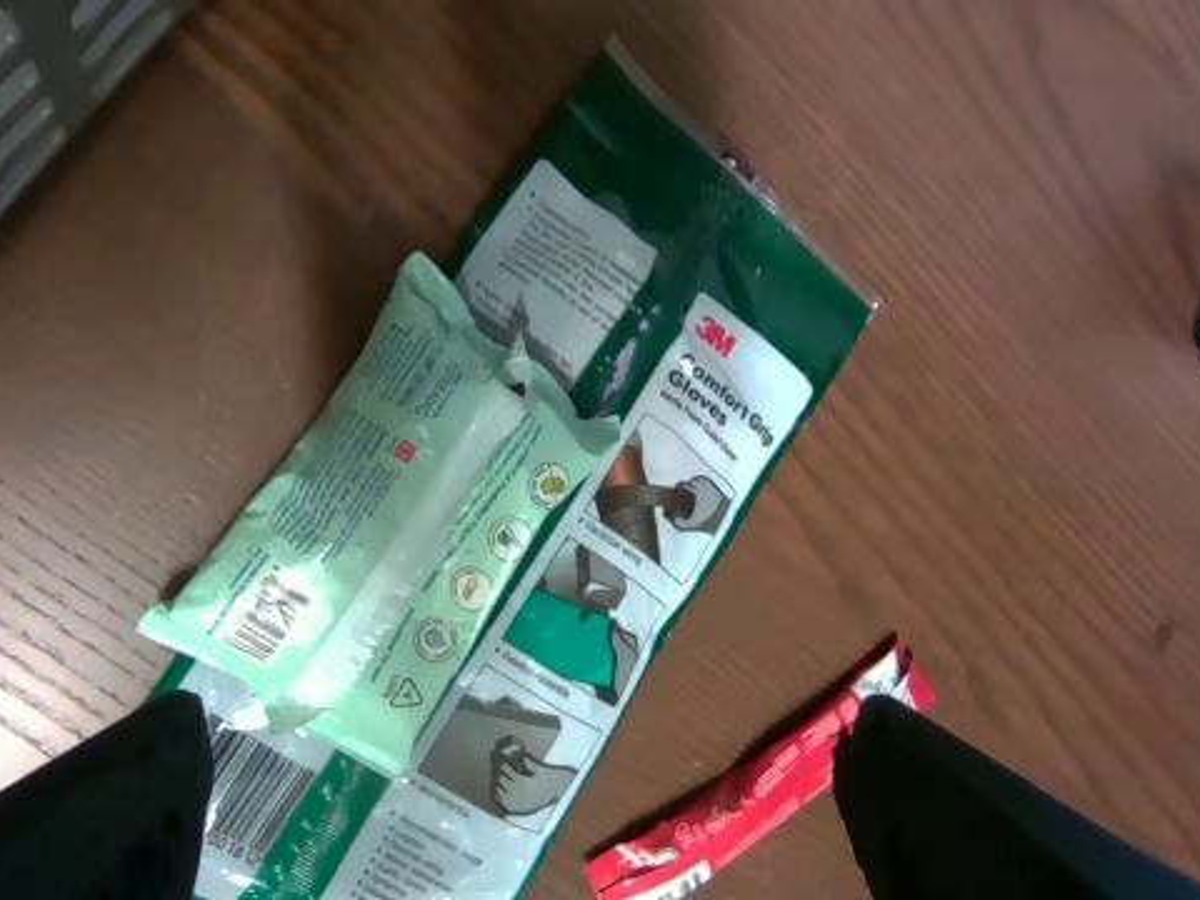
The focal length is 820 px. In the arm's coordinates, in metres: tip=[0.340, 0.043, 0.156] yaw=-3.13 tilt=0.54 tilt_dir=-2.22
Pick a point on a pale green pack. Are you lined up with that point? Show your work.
Pale green pack: pixel (341, 596)
Going straight down, the gripper lands at: (348, 560)
Error right in the image ≈ -0.002 m
Error up in the image ≈ -0.010 m
Image right, in the arm's axes = (cos(yaw), sin(yaw)) = (cos(-3.13), sin(-3.13)) = (-1.000, -0.012)
Image up, in the arm's axes = (-sin(yaw), cos(yaw)) = (0.012, -1.000)
Move = error right · image right + error up · image up = -0.002 · (-1.000, -0.012) + (-0.010) · (0.012, -1.000) = (0.002, 0.010) m
Target = tip + move = (0.340, 0.043) + (0.002, 0.010) = (0.342, 0.053) m
Length of the move = √(0.002² + 0.010²) = 0.010 m
Lined up (within 0.02 m)? 0.010 < 0.02, so yes
